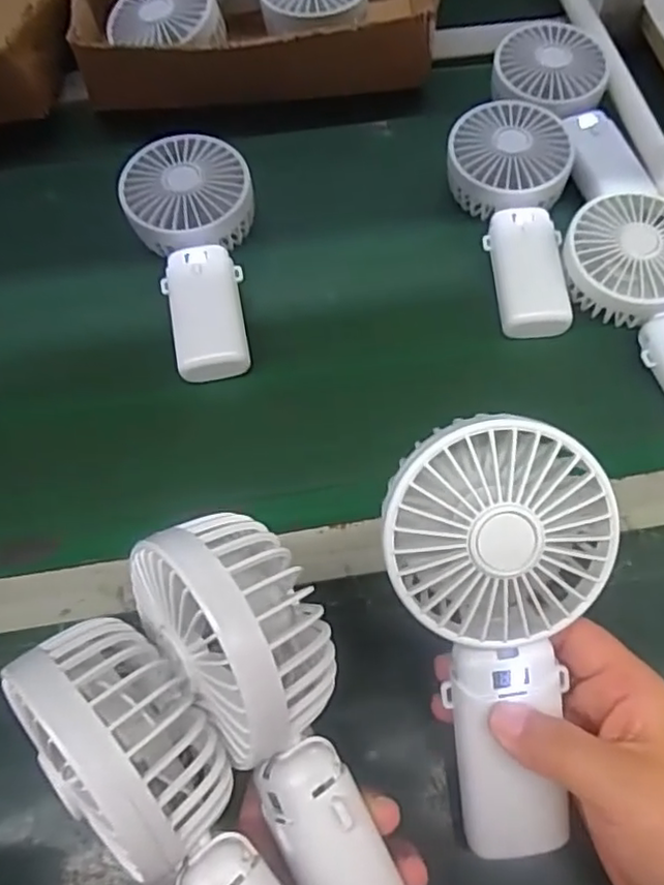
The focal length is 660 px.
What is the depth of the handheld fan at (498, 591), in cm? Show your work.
Edge pixels: (500, 414), (500, 859)
Actual span ≈ 17.8 cm
Span in the image = 859 - 414 = 445 px
Depth = focal length · actual span / span in the image = 660 · 17.8 / 445 = 26.4 cm
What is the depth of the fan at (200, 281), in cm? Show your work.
Edge pixels: (161, 138), (243, 375)
Actual span ≈ 17.1 cm
Span in the image = √((243 - 161)² + (375 - 138)²) = 251 px
Depth = focal length · actual span / span in the image = 660 · 17.1 / 251 = 45.0 cm
